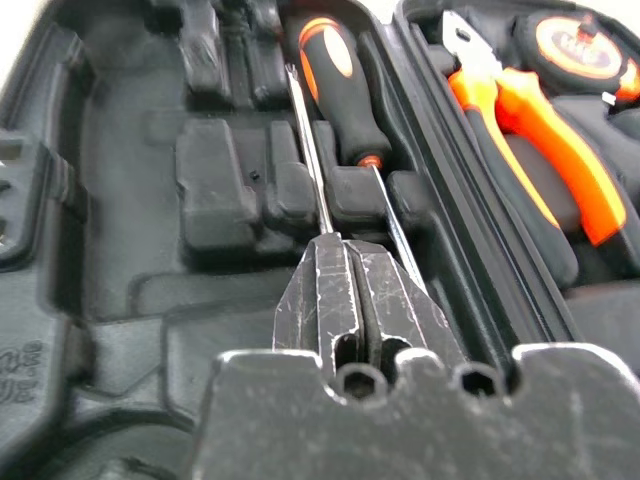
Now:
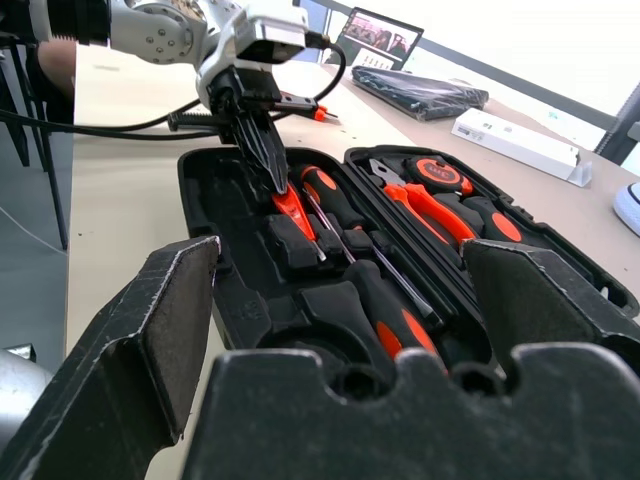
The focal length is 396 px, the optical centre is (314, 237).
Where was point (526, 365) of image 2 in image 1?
on the gripper
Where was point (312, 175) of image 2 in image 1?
[315, 39]
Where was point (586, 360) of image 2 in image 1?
on the gripper
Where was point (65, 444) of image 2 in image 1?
on the gripper
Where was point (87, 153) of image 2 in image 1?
out of view
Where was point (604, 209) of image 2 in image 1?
out of view
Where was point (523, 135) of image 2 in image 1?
out of view
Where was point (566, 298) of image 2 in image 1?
on the gripper
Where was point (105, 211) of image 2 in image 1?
out of view
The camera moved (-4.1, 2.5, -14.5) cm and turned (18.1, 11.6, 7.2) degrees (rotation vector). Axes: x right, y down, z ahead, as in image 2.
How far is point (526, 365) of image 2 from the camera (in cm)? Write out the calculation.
Match in image 1: it moves with the camera, so can't triangulate
Estimated depth ≈ 5.1 cm
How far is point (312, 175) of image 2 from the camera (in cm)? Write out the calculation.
Match in image 1: (315, 39)
Lens distortion: small
With the camera's turn undone = (315, 39) rotated by (-18.1, -11.6, -7.2) degrees = (221, 181)
Shift in x = 221 - 312 = -91 px
Pixels from centre = 221 - 314 = -93 px
Depth = (focal length · move right - pixels from centre · move ahead) / shift = (396 · (-4.1) - (-93) · (-14.5)) / (-91) = (-1623.6 - 1348.5) / (-91) = -2972.1 / (-91) = 32.7 cm
